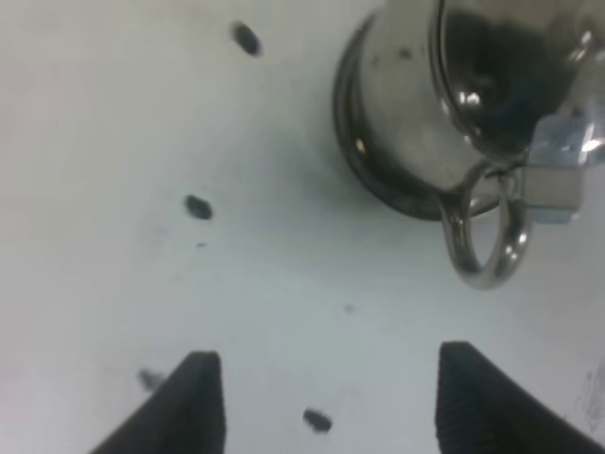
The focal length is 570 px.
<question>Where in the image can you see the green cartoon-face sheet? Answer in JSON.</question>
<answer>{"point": null}</answer>
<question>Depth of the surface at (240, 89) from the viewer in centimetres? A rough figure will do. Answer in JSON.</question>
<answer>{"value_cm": 23}</answer>
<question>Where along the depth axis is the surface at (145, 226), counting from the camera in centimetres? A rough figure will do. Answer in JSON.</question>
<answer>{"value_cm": 23}</answer>
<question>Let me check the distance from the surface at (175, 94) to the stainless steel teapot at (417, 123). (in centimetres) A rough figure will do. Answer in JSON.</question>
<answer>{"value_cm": 10}</answer>
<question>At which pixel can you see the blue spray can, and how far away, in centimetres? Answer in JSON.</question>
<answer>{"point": null, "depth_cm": null}</answer>
